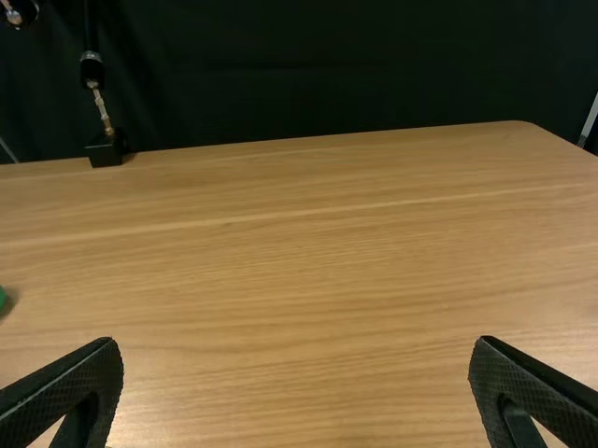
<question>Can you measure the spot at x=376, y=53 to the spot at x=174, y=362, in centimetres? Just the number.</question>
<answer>60.9</answer>
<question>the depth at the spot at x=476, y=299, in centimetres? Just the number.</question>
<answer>30.1</answer>
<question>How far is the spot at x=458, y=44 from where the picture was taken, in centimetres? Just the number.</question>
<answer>64.8</answer>
